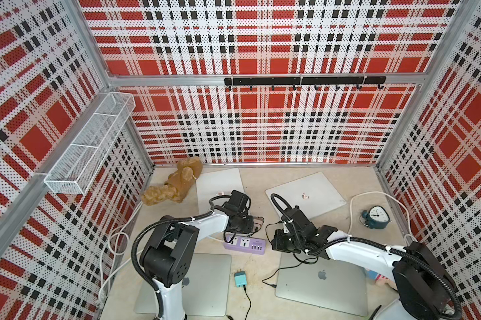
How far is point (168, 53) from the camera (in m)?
0.852
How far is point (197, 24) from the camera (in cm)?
78.4
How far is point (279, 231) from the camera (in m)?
0.787
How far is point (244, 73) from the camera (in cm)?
92.5
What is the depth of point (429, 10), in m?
0.764
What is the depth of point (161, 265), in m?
0.508
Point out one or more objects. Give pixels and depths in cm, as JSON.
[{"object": "black cable of teal charger", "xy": [229, 316], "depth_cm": 79.4}, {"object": "teal charger adapter", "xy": [240, 278], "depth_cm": 85.7}, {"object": "brown teddy bear", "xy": [176, 188], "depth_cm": 103.2}, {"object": "white wire basket shelf", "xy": [72, 172], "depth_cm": 69.5}, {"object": "teal alarm clock", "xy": [377, 217], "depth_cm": 98.8}, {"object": "black hook rail", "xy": [316, 81], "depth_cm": 90.4}]
